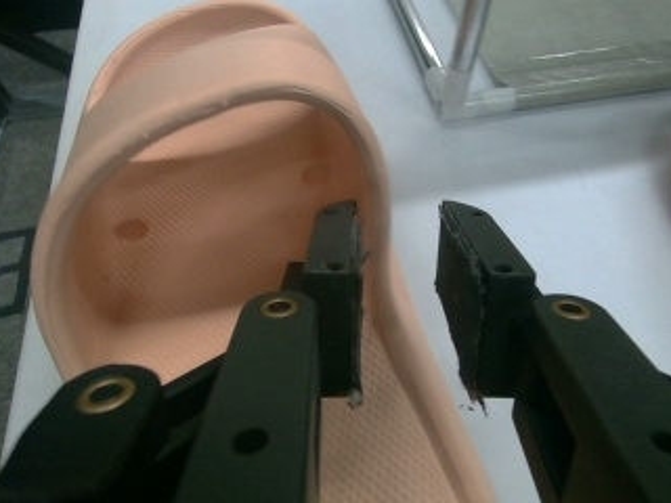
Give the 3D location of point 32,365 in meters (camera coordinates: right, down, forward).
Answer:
(-0.100, 0.038, 0.157)

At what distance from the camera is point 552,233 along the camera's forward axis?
0.174m

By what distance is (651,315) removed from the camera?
155 mm

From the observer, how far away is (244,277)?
0.160m

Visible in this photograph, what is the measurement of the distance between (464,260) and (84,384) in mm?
67

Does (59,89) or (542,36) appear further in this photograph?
(59,89)

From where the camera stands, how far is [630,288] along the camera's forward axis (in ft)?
0.527

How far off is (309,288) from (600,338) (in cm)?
4.8

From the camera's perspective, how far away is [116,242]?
0.157m

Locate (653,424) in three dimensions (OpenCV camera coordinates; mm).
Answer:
(38, 21, 51)

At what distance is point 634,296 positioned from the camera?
159 mm

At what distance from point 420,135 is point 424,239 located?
5.6cm

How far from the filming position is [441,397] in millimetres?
137

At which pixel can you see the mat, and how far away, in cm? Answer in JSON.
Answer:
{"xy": [573, 210], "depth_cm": 17.9}

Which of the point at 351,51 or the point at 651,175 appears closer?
the point at 651,175

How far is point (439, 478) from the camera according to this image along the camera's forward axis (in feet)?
0.419

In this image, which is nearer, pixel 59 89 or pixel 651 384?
pixel 651 384
